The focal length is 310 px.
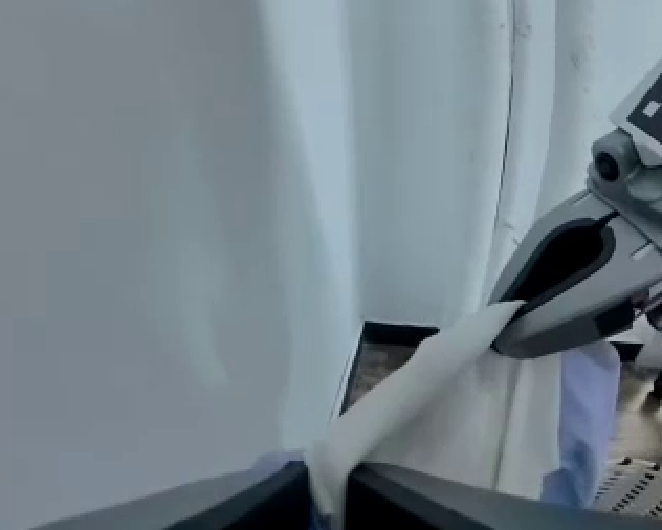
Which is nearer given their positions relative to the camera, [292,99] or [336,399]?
[292,99]

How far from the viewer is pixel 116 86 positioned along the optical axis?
0.469ft

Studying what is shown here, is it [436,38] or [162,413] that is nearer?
[162,413]

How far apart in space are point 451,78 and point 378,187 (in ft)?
1.10

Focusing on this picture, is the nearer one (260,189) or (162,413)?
(162,413)

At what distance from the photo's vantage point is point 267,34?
312mm

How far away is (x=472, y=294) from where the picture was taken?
70.8 centimetres

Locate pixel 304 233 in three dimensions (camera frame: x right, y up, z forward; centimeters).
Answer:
(-3.8, 4.6, 46.4)

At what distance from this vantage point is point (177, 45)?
184mm

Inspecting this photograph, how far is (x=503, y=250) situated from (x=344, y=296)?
0.39m

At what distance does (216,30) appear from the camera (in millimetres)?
226

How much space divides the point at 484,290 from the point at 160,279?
0.71 m

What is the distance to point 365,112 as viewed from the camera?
0.80 m

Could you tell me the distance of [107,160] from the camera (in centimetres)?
14.3

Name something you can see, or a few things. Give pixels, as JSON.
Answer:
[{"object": "cloth", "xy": [409, 392]}]

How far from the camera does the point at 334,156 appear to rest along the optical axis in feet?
2.05

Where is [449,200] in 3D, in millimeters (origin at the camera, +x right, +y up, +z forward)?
(326, 184, 859)

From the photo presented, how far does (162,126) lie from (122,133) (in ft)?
0.11
